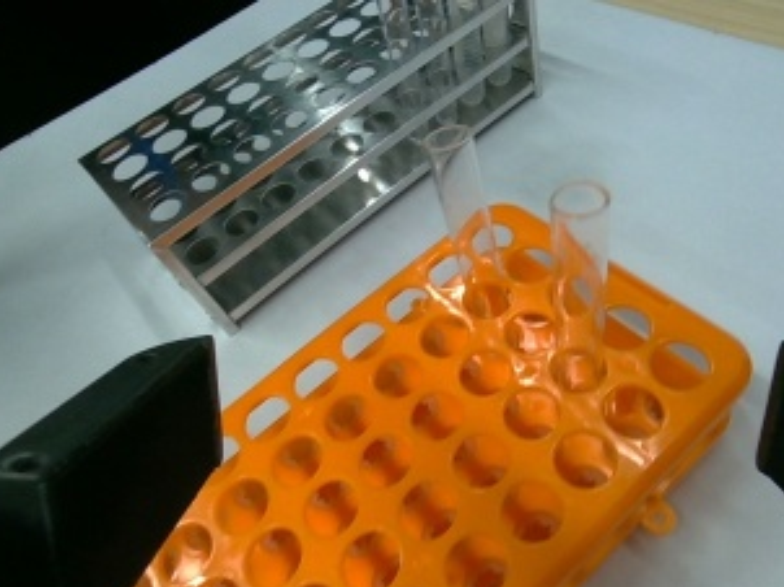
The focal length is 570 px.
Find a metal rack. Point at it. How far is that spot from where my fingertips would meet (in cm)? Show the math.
Where the fingertips would meet: at (475, 344), depth: about 11.2 cm
Metal rack: at (245, 175), depth: about 25.6 cm
Ahead = object depth - fingertip depth = 25.6 - 11.2 = 14.4 cm
Right of the fingertips: about -9.3 cm
Down from the fingertips: about -6.8 cm
Distance = sqrt(ahead^2 + right^2 + down^2) = sqrt(14.4^2 + (-9.3)^2 + (-6.8)^2) = 18.4 cm
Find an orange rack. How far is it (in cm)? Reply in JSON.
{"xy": [432, 487], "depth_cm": 17.7}
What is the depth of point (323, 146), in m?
0.295
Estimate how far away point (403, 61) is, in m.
0.284
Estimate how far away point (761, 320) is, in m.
0.236
